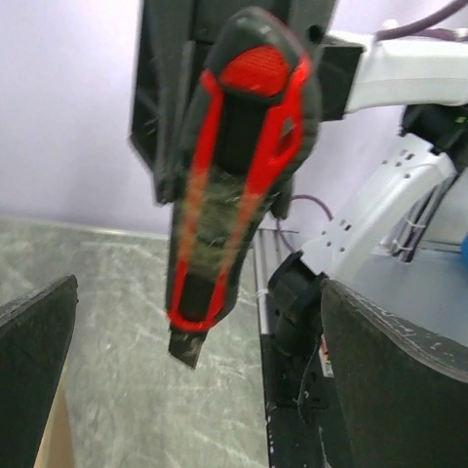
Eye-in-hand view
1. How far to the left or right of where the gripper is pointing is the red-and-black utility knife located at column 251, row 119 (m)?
0.017 m right.
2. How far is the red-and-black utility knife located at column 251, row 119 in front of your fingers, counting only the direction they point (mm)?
Around 27 mm.
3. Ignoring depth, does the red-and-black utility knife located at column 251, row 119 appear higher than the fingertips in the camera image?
Yes.
